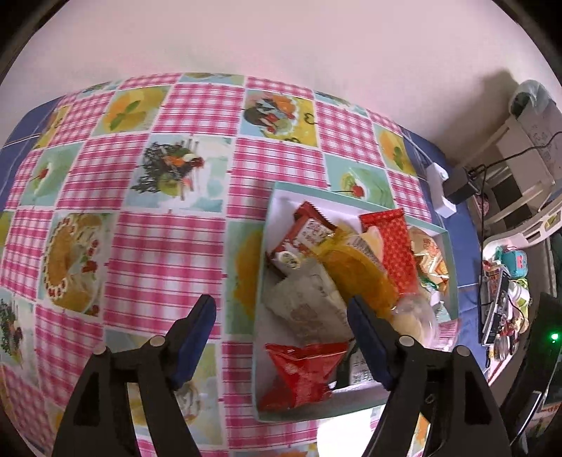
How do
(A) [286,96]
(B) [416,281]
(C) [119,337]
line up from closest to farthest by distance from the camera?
(C) [119,337] → (B) [416,281] → (A) [286,96]

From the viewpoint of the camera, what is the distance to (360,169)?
299 millimetres

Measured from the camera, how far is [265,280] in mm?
198

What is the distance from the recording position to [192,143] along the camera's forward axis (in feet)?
0.786

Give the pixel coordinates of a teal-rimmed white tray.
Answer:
[261, 281]

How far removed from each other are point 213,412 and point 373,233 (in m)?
0.236

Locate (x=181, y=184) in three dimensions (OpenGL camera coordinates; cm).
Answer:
(-10.9, 6.3, -21.8)

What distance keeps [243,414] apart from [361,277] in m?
0.169

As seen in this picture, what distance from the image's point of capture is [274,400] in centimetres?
14.3

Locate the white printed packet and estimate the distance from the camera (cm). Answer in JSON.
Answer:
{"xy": [306, 306], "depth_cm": 16.9}

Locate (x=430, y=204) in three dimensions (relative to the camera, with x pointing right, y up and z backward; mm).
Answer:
(283, 70, -331)

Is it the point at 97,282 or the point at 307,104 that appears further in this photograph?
the point at 307,104

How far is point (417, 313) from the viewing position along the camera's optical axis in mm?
156

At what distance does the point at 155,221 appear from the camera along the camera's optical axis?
0.196 meters

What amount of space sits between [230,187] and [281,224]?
0.071 metres

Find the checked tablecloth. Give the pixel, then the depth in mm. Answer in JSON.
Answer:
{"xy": [158, 246], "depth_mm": 189}

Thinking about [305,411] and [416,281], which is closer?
[305,411]

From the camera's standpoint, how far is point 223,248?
0.207 m

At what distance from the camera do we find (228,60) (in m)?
0.272

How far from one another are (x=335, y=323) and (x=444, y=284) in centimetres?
19.0
